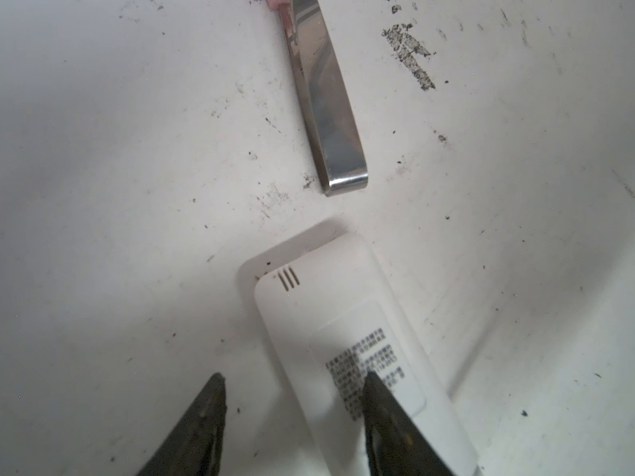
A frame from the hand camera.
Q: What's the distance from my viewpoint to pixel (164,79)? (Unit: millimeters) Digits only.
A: 122
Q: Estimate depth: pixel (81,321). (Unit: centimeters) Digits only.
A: 9
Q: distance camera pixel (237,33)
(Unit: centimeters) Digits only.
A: 14
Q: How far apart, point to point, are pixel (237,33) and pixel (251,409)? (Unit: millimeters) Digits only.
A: 171
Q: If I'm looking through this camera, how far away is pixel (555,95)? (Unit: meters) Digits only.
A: 0.19
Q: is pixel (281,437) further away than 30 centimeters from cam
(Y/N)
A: N
